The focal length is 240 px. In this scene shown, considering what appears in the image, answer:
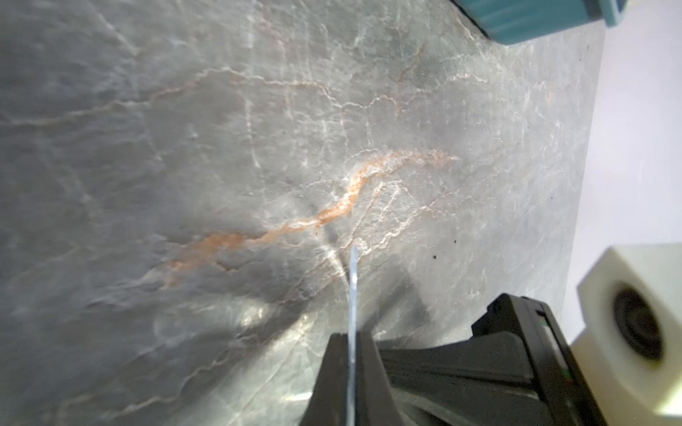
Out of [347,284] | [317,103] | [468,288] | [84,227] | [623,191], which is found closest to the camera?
[84,227]

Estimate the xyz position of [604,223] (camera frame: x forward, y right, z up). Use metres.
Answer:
(0.465, 0.511, -0.025)

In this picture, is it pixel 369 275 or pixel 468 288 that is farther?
pixel 468 288

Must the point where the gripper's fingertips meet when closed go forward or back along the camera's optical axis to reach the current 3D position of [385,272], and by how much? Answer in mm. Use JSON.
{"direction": "forward", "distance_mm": 41}

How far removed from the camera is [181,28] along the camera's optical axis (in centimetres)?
7.0

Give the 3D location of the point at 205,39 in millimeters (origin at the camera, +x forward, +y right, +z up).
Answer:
(74, -42, 49)

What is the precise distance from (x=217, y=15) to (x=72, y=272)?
80 millimetres

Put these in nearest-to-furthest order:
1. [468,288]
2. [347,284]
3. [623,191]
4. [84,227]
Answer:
[84,227], [347,284], [468,288], [623,191]

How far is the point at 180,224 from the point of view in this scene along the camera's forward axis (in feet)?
0.25

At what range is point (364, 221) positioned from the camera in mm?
123

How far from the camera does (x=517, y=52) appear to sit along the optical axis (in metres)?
0.21

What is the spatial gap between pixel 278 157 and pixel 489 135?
185 millimetres

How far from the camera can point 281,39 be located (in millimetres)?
88

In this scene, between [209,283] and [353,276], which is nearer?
[209,283]

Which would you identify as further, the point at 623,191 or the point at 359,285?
the point at 623,191

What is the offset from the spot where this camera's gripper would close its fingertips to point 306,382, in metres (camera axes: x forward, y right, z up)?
(0.015, -0.017, -0.024)

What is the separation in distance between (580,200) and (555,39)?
35.9cm

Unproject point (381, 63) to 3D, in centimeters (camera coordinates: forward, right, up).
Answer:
(11.8, 1.9, 6.8)

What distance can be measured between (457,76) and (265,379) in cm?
19.5

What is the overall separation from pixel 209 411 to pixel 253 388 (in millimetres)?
16

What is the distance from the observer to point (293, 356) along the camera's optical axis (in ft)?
0.34

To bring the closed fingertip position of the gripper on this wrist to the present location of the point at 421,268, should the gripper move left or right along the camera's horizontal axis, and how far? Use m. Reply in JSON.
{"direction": "right", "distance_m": 0.052}

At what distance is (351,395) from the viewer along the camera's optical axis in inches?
2.67

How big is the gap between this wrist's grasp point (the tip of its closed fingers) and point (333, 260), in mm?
34

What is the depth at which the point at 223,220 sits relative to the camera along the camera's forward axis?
0.08m

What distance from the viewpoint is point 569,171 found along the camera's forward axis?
1.284ft

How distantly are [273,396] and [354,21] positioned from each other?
0.16 m
